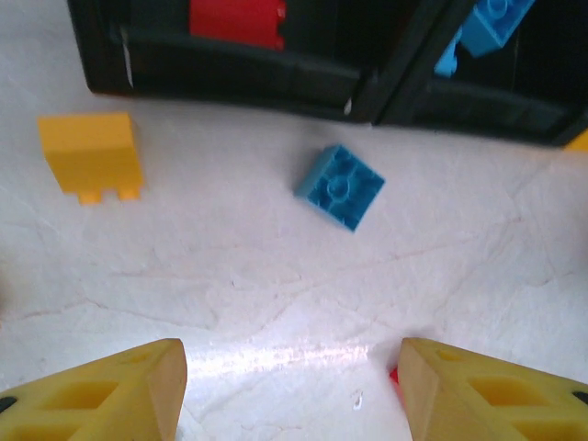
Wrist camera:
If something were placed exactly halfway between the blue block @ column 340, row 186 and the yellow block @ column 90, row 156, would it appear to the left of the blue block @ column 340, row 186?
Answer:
yes
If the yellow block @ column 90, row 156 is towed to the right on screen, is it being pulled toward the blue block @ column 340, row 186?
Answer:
yes
